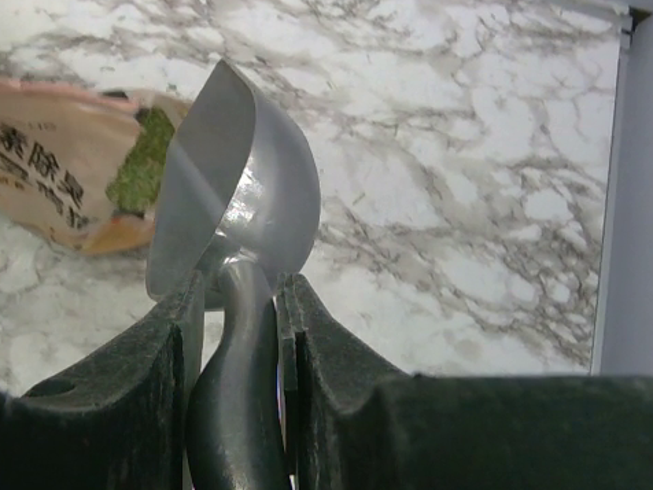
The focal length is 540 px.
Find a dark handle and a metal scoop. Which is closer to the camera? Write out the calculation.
Dark handle: at (232, 433), depth: about 9.9 cm
Metal scoop: at (239, 199), depth: about 15.9 cm
Depths: 9.9 < 15.9
Closer to the camera: dark handle
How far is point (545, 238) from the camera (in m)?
0.597
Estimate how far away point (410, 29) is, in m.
0.644
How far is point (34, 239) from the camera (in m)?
0.532
